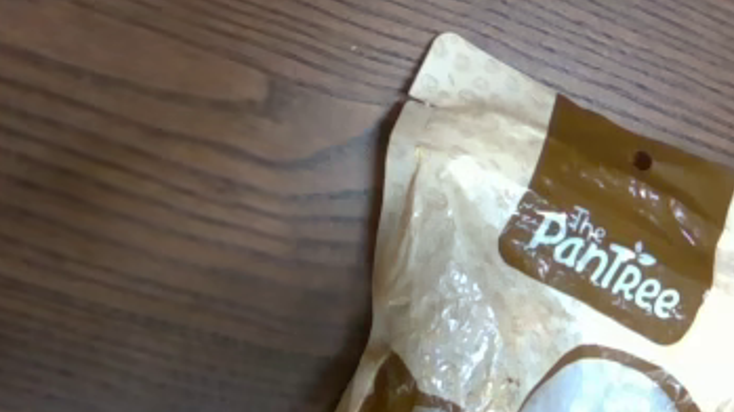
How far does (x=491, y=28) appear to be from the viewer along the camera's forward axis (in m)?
0.225

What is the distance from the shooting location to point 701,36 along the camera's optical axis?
0.231 metres

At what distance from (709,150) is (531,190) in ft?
0.259

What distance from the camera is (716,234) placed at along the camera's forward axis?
220 millimetres

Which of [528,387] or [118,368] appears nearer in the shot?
[528,387]

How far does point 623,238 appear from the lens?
0.684 feet

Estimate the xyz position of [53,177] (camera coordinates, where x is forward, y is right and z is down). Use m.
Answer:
(0.217, -0.094, -0.008)

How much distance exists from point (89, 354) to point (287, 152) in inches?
3.48

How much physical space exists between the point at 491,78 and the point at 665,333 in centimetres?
10.0

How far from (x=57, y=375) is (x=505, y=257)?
0.144 metres

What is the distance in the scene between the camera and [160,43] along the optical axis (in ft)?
0.714

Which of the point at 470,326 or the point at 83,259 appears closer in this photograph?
the point at 470,326

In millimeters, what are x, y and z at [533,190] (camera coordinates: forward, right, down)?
(206, 51, -5)

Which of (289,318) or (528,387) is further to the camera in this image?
(289,318)

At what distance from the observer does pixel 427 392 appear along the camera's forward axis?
19.6cm

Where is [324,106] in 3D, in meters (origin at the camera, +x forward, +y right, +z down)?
(0.223, -0.013, -0.032)

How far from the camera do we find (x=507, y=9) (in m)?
0.225

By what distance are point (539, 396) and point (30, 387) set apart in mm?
158

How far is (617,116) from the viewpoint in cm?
23.0

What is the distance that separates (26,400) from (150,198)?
0.074 meters

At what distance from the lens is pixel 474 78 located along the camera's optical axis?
22.2 centimetres
